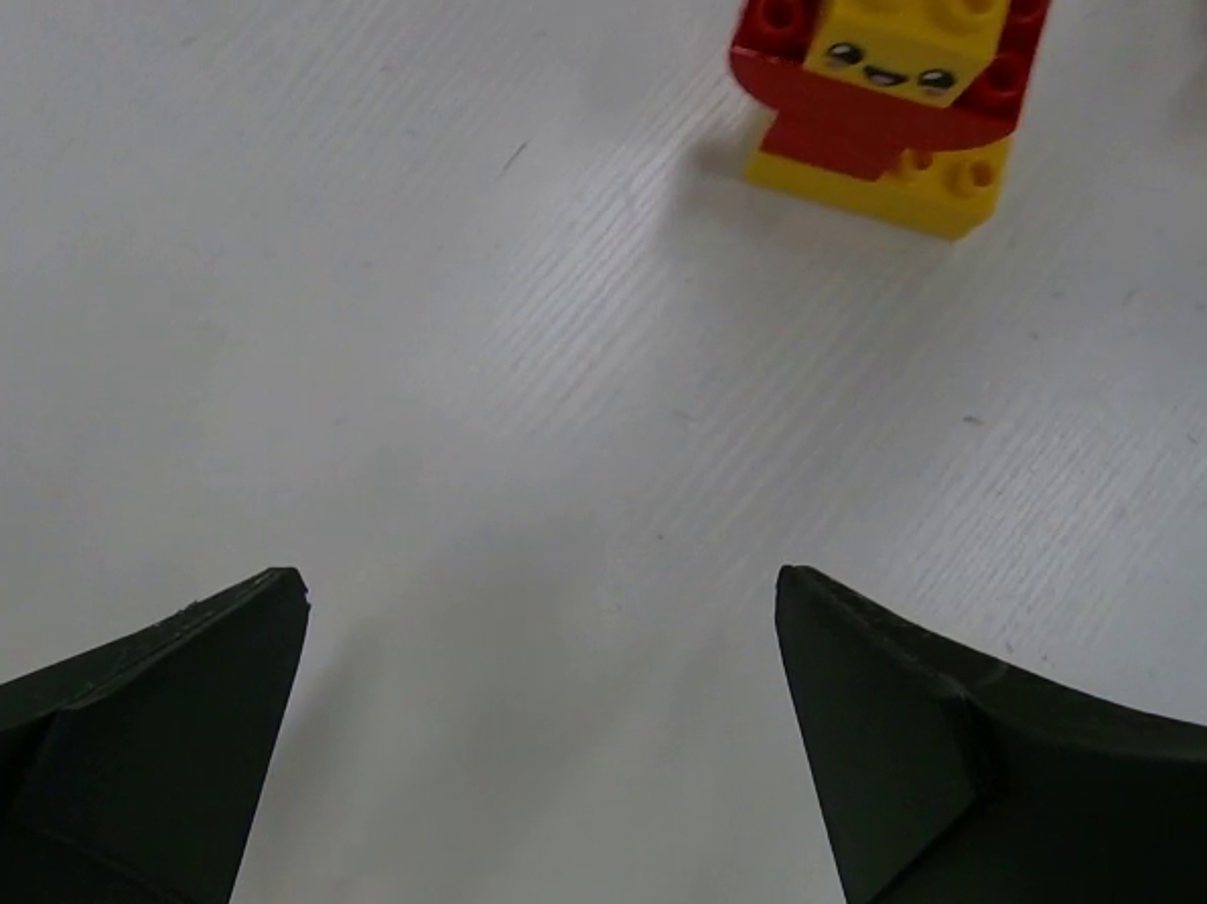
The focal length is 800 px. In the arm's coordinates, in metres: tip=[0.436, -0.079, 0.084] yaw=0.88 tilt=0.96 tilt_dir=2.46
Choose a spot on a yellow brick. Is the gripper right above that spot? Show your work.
Yellow brick: pixel (881, 45)
Going straight down, the gripper lands at: (550, 575)
Gap right in the image: about 0.067 m
Gap up in the image: about 0.102 m
Image right, in the arm's axes = (cos(yaw), sin(yaw)) = (cos(0.88), sin(0.88)) = (0.637, 0.771)
Image up, in the arm's axes = (-sin(yaw), cos(yaw)) = (-0.771, 0.637)
Move = gap right * image right + gap up * image up = 0.067 * (0.637, 0.771) + 0.102 * (-0.771, 0.637) = (-0.036, 0.117) m
Goal = tip + move = (0.436, -0.079) + (-0.036, 0.117) = (0.400, 0.038) m
Length of the move = sqrt((-0.036)^2 + 0.117^2) = 0.122 m
Lined up (within 0.02 m)? 0.122 >= 0.02, so no
